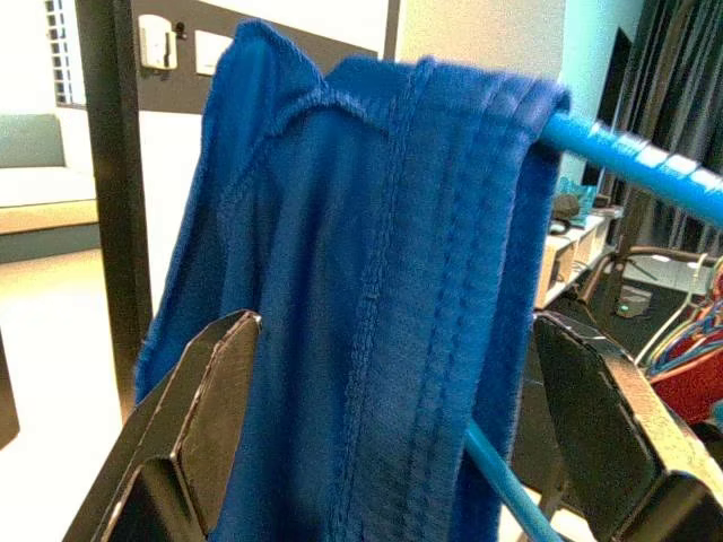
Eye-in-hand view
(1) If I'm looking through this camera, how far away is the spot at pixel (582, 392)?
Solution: 8.5 cm.
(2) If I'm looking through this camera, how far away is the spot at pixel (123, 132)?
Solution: 81.1 cm.
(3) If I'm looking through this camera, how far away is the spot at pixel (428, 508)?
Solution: 9.5 cm.
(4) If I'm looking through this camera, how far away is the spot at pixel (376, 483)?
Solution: 10.4 cm.
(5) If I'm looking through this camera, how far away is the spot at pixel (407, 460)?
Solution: 9.7 cm.
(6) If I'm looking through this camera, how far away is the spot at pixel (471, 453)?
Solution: 9.3 cm.
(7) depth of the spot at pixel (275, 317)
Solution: 11.9 cm.
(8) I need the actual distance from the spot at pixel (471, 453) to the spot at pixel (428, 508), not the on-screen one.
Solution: 1.5 cm.
